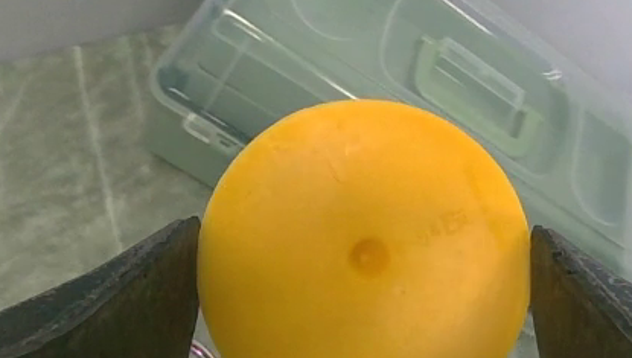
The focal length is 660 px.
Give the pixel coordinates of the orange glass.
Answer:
(364,264)

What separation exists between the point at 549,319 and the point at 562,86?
18.60 inches

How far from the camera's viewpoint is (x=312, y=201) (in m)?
0.142

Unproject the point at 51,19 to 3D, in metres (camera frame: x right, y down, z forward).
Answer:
(-0.219, -0.134, 0.572)

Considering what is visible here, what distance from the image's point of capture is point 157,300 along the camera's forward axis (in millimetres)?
122

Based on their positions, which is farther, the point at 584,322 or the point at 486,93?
the point at 486,93

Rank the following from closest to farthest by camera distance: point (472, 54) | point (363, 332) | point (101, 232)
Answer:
1. point (363, 332)
2. point (472, 54)
3. point (101, 232)

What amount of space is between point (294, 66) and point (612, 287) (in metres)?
0.368

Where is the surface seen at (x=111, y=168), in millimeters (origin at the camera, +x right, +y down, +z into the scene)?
(-172, -10, 585)

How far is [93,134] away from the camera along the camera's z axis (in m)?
0.591

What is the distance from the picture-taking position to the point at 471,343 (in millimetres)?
136

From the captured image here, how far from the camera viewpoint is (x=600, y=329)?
0.092m

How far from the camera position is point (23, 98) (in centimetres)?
57.9

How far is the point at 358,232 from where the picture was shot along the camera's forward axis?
14.1cm

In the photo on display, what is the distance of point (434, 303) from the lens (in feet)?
0.451

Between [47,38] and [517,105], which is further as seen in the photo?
[47,38]

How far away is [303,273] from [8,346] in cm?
6.7

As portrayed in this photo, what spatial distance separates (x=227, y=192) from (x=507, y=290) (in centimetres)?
6.4
